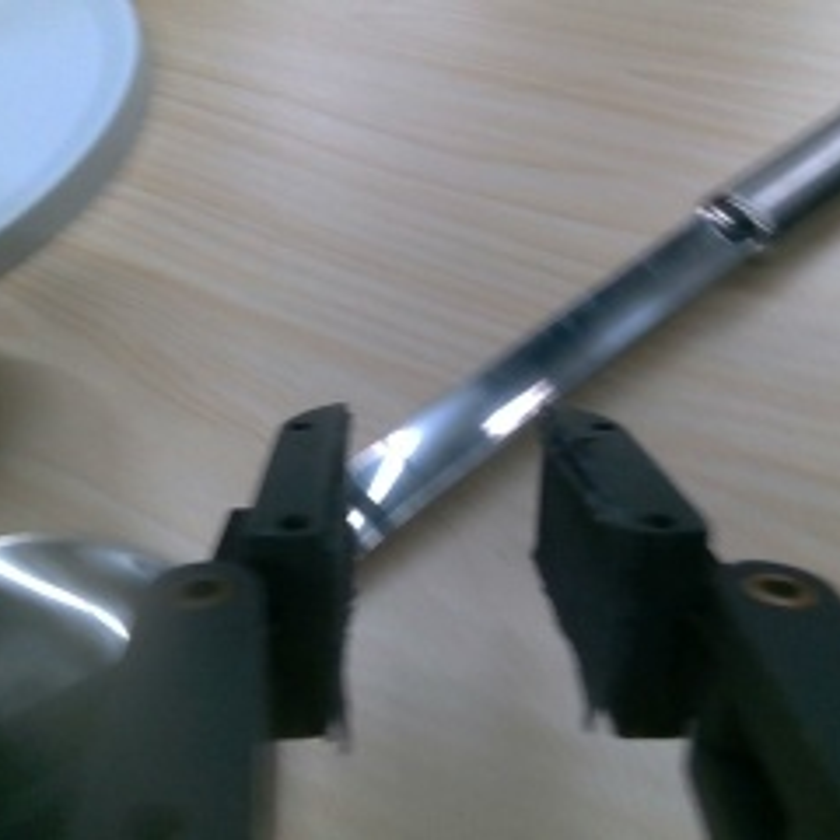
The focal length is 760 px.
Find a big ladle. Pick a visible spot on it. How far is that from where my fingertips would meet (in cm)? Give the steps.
Where the fingertips would meet: at (440, 477), depth ≈ 11.2 cm
Big ladle: at (617, 316), depth ≈ 17.3 cm
Ahead = object depth - fingertip depth = 17.3 - 11.2 = 6.1 cm
Right of the fingertips ≈ 4.5 cm
Down from the fingertips ≈ -3.2 cm
Distance = sqrt(ahead^2 + right^2 + down^2) = sqrt(6.1^2 + 4.5^2 + (-3.2)^2) = 8.2 cm
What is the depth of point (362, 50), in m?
0.250
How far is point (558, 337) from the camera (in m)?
0.171
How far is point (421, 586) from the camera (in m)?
0.152
